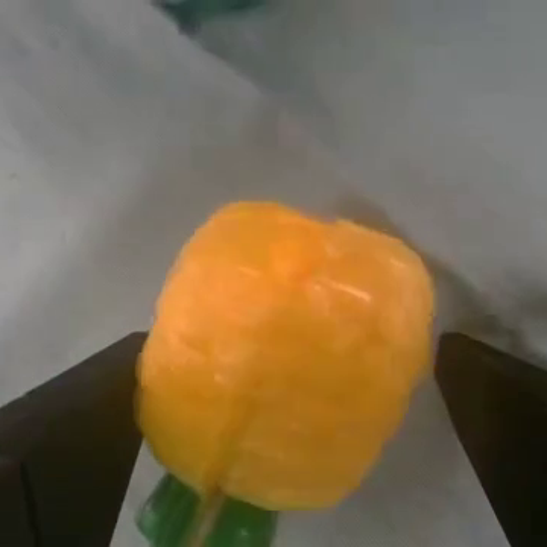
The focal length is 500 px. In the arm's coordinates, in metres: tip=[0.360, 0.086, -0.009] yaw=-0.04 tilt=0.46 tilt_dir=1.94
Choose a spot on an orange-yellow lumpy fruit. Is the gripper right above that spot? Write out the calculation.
Orange-yellow lumpy fruit: at (287, 354)
Spot straight below the gripper: (309, 355)
Error right in the image ≈ 0.000 m
Error up in the image ≈ 0.003 m
Image right, in the arm's axes = (cos(yaw), sin(yaw)) = (cos(-0.04), sin(-0.04)) = (0.999, -0.040)
Image up, in the arm's axes = (-sin(yaw), cos(yaw)) = (0.040, 0.999)
Move = error right × image right + error up × image up = 0.000 × (0.999, -0.040) + 0.003 × (0.040, 0.999) = (0.000, 0.003) m
Goal = tip + move = (0.360, 0.086) + (0.000, 0.003) = (0.360, 0.089) m
Length of the move = √(0.000² + 0.003²) = 0.003 m
Lined up (within 0.02 m)? 0.003 < 0.02, so yes
